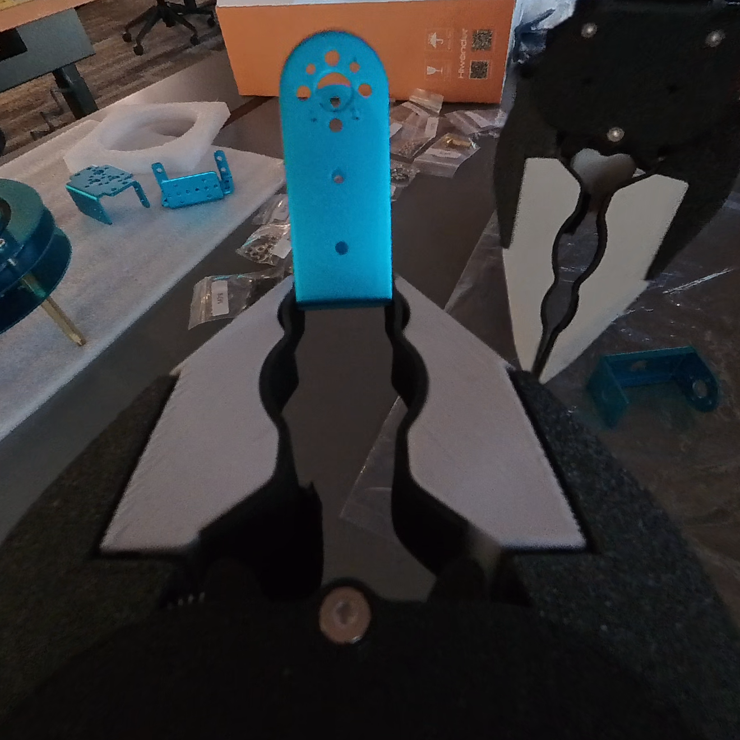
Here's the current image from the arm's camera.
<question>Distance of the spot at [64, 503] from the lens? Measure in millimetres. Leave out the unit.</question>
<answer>68</answer>
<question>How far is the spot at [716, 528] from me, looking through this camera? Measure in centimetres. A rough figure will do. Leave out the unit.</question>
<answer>19</answer>
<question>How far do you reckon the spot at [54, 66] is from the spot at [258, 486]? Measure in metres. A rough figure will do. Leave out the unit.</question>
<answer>1.31</answer>
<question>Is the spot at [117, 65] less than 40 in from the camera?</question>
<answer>no</answer>
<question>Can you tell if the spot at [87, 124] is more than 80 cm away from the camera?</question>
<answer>no</answer>
